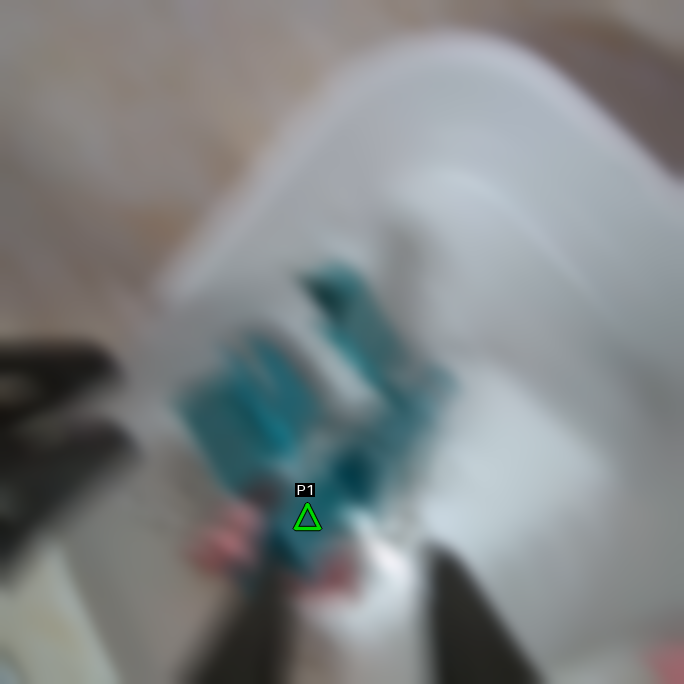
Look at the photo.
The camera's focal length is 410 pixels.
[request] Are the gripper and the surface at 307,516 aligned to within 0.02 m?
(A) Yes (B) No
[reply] B
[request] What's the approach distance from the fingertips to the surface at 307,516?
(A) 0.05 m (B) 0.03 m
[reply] A
